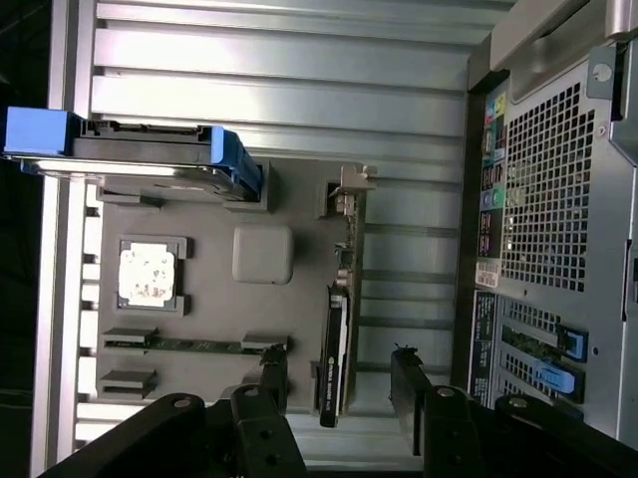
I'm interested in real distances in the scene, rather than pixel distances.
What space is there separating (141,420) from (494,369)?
11.88 inches

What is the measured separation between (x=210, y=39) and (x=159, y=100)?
67mm

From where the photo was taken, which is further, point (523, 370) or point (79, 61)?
point (79, 61)

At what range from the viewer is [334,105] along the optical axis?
13.18 inches

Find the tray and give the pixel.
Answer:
[220, 209]

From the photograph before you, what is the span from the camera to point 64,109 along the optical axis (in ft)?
1.083

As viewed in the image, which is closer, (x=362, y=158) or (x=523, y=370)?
(x=523, y=370)

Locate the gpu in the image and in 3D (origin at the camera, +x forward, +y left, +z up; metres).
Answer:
[336, 340], at (0.256, -0.012, -0.063)

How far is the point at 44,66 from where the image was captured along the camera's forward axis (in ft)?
3.831

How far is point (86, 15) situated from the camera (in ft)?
1.072

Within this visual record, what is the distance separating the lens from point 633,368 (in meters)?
0.169

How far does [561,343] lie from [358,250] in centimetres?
13.0

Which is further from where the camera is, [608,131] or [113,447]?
[608,131]

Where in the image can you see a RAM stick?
(194, 345)

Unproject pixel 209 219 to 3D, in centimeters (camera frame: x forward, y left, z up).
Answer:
(32.7, 9.0, 2.0)

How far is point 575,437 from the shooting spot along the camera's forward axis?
0.280 ft

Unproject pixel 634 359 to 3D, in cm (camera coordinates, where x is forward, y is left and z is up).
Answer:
(16.9, -13.8, -5.1)

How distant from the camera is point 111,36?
32.9 centimetres

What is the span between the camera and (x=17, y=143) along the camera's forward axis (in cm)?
17.1

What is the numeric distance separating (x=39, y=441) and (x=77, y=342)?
91 mm
